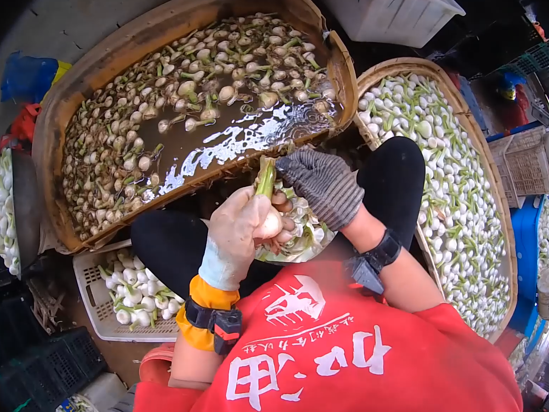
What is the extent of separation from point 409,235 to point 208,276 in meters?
0.392

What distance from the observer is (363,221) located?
0.817 feet

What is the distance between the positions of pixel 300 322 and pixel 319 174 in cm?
18.2

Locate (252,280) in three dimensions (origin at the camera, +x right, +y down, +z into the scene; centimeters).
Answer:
(-5.5, 18.3, 51.3)

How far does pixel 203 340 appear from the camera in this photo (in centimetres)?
24.4

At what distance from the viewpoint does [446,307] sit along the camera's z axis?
8.68 inches

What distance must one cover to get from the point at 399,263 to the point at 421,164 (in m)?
0.253

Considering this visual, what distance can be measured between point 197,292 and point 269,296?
106 millimetres

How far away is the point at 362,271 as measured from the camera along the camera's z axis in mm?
236

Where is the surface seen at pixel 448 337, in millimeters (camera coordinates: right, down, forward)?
(194, 143, 151)

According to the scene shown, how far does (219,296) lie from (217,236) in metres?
0.075

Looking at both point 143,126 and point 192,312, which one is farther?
point 143,126

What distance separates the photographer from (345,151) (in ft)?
2.828

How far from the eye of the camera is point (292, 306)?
271 millimetres

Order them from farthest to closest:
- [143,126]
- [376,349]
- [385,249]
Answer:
1. [143,126]
2. [385,249]
3. [376,349]

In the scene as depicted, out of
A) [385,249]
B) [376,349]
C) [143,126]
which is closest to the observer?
[376,349]

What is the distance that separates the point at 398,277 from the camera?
25.0 cm

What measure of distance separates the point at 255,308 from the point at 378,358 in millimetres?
178

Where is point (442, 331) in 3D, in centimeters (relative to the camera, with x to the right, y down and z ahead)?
(19.3, 14.0, 16.3)

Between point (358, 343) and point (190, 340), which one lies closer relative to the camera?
point (358, 343)

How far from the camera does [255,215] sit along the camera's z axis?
0.245m

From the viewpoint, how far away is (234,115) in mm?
617
